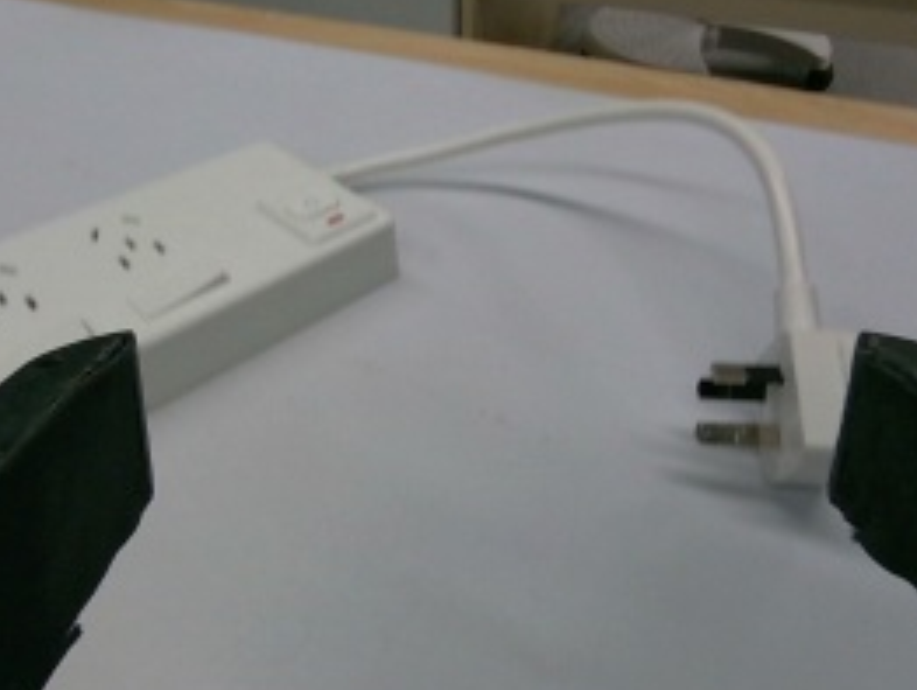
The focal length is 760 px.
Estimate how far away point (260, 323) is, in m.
0.245
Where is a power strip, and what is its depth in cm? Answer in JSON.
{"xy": [211, 260], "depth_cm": 24.8}
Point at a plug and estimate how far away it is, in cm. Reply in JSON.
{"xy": [799, 380], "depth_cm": 18.5}
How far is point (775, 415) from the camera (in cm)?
19.7
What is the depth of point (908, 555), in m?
0.081
